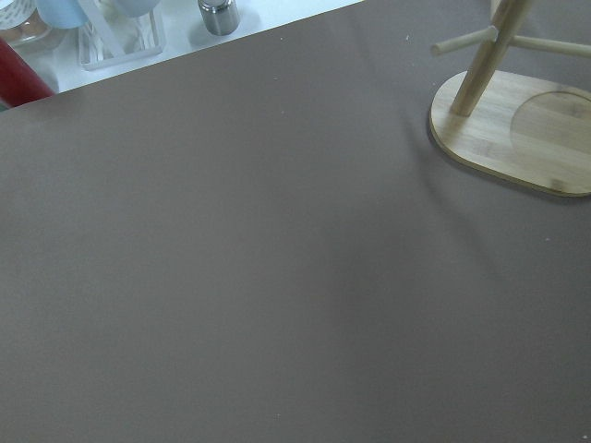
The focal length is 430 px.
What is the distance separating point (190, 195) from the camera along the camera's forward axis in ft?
1.632

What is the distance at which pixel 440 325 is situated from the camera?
0.433 m

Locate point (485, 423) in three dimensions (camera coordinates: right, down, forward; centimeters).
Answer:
(17.7, 18.7, 40.2)

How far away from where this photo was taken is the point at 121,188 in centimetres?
50.6

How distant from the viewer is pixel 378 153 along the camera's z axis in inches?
19.61

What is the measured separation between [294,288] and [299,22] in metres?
0.353

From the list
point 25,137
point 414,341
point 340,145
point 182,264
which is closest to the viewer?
point 414,341

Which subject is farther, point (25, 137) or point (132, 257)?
point (25, 137)

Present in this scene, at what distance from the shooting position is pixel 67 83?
676 mm

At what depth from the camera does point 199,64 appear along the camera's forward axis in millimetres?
556

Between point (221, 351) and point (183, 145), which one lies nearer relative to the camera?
point (221, 351)

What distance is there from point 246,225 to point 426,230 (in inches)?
7.77

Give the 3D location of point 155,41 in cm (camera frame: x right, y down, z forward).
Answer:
(-22.5, -29.2, 68.8)

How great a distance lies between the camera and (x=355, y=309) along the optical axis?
44.3 cm

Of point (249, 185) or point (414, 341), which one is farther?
point (249, 185)

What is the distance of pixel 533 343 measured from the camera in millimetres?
421

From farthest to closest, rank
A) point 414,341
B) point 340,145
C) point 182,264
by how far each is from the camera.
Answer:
1. point 340,145
2. point 182,264
3. point 414,341

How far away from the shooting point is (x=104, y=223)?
0.493 meters

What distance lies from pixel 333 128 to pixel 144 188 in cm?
23.4

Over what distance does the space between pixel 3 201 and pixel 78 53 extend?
30.1 centimetres

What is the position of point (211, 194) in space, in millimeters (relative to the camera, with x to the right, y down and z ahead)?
(-97, -34, 496)

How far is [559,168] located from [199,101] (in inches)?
16.75

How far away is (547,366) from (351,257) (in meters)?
0.215
